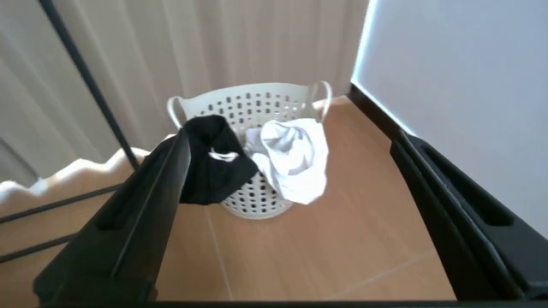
Which sits in front relative to the camera, the point at <159, 84> or the point at <480, 45>?
the point at <480, 45>

Which sits in front relative to the camera, the point at <393, 267> or the point at <365, 28>?
the point at <393, 267>

Tell me the distance from the camera to the point at <265, 104>. (Unit: mm)
1011 millimetres

Is the point at <293, 230> out past 570 millimetres from the camera?
yep

I'd like the distance from the camera to the point at <342, 184>. (Unit: mm)
1067 millimetres

Find the real distance, not the image one, between the point at <480, 45> and the point at <393, 267>. (Unit: mm)
693 millimetres

